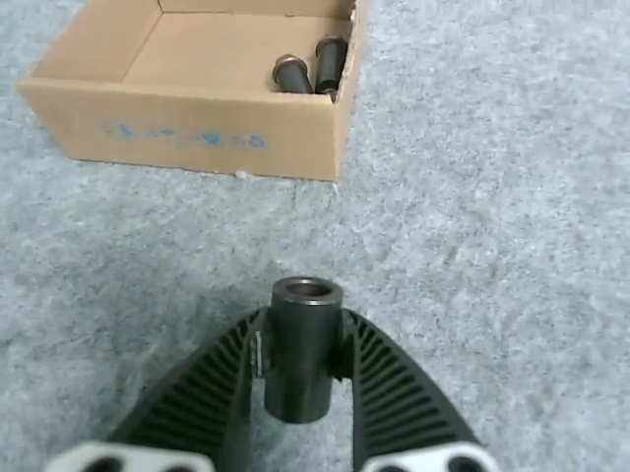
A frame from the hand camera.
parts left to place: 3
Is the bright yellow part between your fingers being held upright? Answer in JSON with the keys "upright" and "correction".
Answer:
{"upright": true, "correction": "The part between my fingers is dark grey or black, not bright yellow."}
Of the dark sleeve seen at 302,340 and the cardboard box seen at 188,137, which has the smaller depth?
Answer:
The dark sleeve
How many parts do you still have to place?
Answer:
3 parts
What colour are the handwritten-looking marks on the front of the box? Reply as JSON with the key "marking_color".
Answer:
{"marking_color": "blue"}
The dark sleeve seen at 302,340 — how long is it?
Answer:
Roughly 4.1 cm
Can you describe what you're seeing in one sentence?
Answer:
My gripper is holding a dark, hollow cylindrical part above a mottled grey surface, with an open cardboard box holding two more dark cylindrical parts behind it.
